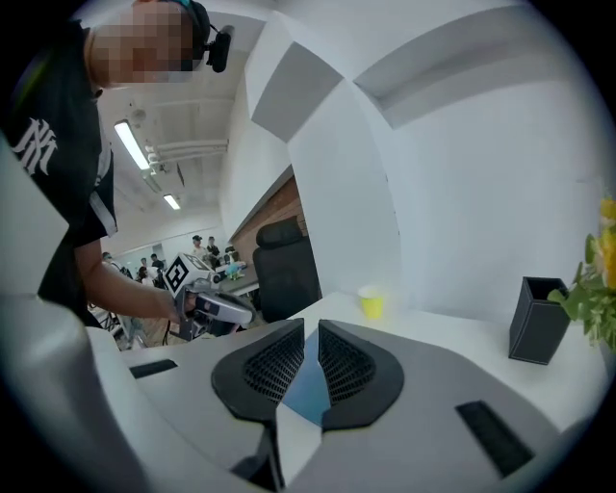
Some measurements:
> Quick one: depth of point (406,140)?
I'd estimate 0.367 m.
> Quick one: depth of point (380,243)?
I'd estimate 0.382 m.
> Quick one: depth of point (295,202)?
I'd estimate 1.037 m.
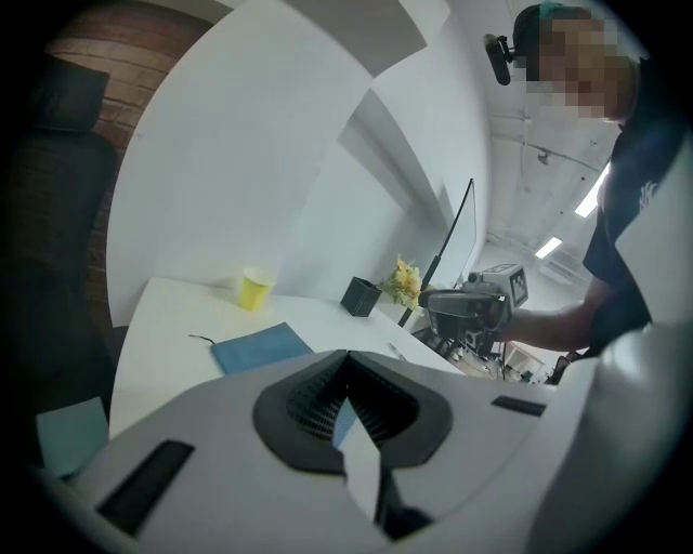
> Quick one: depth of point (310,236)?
I'd estimate 0.655 m.
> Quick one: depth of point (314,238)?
I'd estimate 0.671 m.
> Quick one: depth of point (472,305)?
I'd estimate 0.197 m.
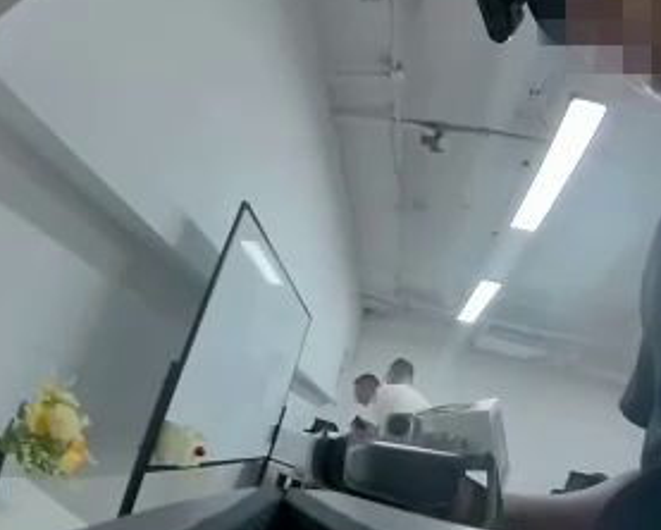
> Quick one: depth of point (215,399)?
I'd estimate 1.169 m.
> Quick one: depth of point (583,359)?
I'd estimate 4.667 m.
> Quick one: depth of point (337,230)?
I'd estimate 3.340 m.
